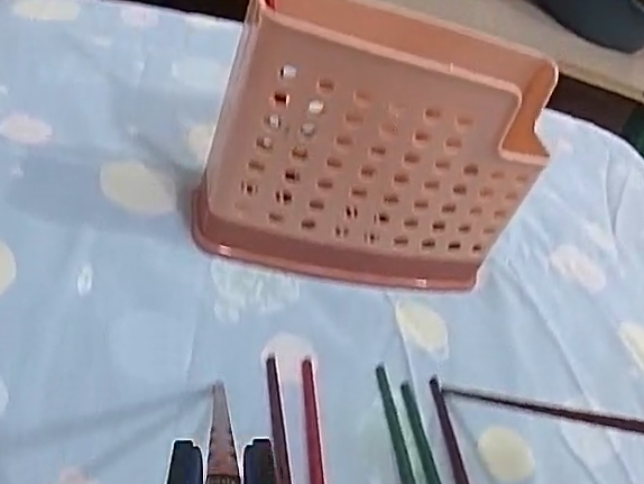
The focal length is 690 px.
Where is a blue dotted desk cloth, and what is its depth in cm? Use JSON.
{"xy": [10, 328], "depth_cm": 32.4}
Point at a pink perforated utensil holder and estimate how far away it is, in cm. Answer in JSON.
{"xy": [378, 151], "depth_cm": 34.3}
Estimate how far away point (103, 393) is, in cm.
31.3
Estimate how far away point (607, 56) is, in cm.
80.2
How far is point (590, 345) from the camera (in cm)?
41.0
